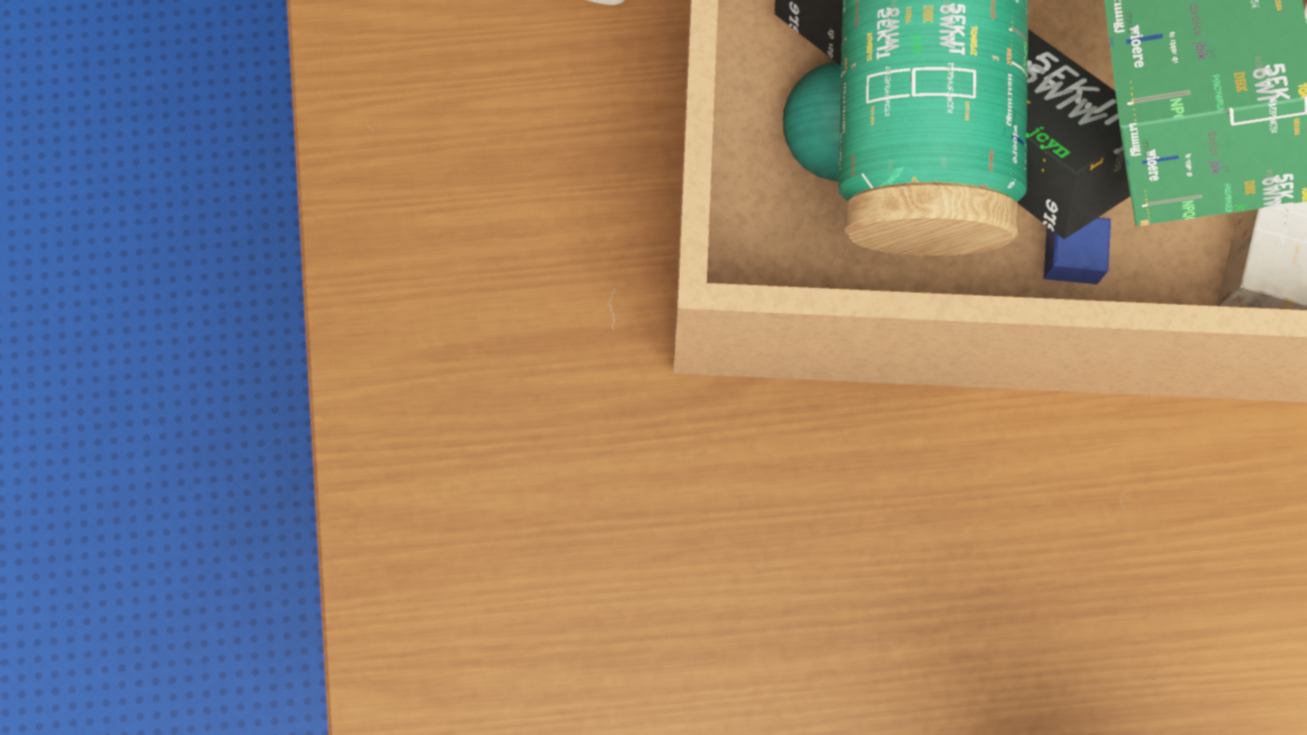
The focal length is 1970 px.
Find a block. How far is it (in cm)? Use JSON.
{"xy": [1078, 254], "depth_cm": 91.6}
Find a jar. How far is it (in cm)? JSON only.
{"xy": [933, 124], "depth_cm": 79.3}
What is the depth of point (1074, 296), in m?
0.938
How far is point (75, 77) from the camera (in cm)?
165.3
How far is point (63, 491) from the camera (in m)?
1.573
